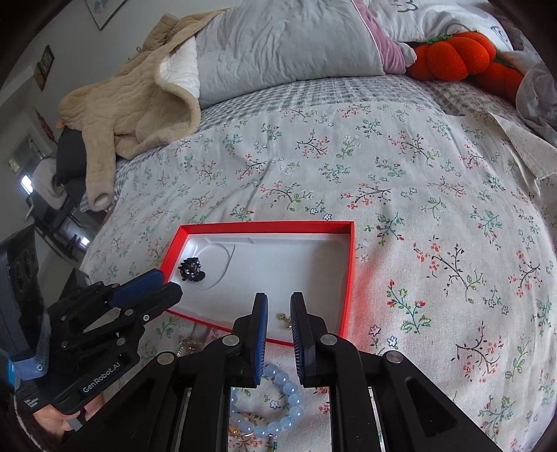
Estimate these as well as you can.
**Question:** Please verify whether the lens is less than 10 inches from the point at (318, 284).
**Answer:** Yes.

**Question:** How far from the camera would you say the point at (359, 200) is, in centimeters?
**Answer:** From the viewpoint of this photo, the point at (359, 200) is 22.4 centimeters away.

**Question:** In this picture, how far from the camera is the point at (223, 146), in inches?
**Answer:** The distance from the camera to the point at (223, 146) is 15.1 inches.

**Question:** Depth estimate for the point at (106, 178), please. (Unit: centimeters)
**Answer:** Seen from the camera, the point at (106, 178) lies at a depth of 61.6 centimeters.

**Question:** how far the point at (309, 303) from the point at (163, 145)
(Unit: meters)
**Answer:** The actual distance between the point at (309, 303) and the point at (163, 145) is close to 0.561 meters.

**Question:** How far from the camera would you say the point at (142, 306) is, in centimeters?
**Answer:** Seen from the camera, the point at (142, 306) lies at a depth of 12.4 centimeters.

